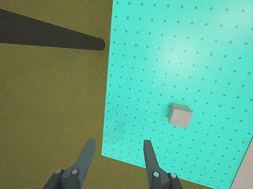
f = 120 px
Q1. For pointing straight at the cube, is the needed shift up or down in the camera frame?
A1. up

Q2. How far must the jaws travel forward to reach the level of the cube? Round it.
A2. 5 cm

Q3. Operator question: is the cube on the right of the gripper? Reply YES or NO.
A3. YES

